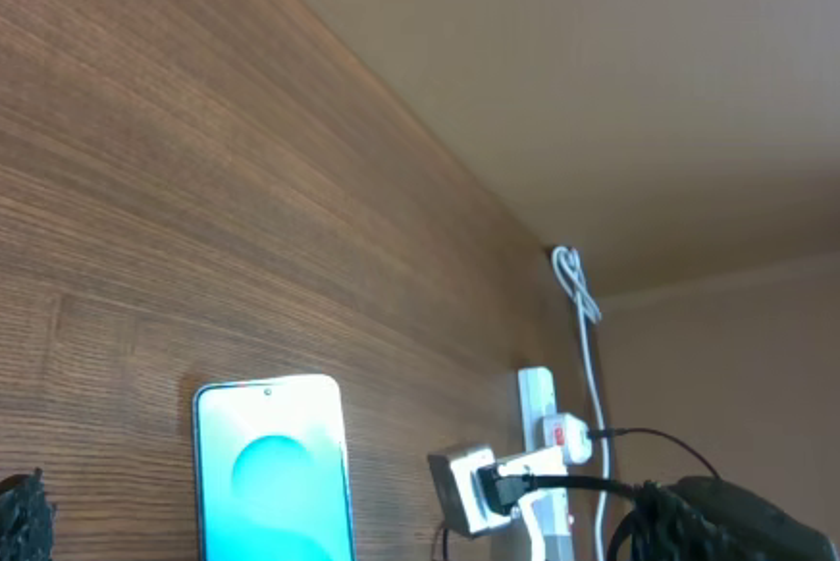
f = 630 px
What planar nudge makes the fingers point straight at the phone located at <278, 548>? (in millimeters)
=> left by 37mm, down by 175mm
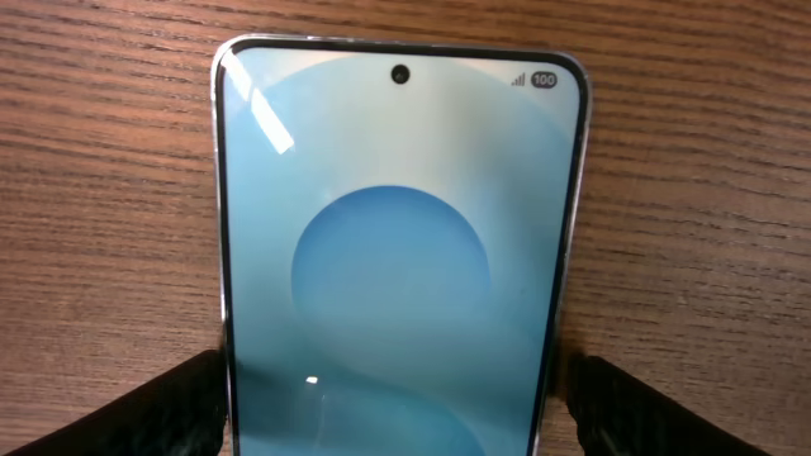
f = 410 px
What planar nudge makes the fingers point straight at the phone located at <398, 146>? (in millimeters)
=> left by 1mm, up by 51mm
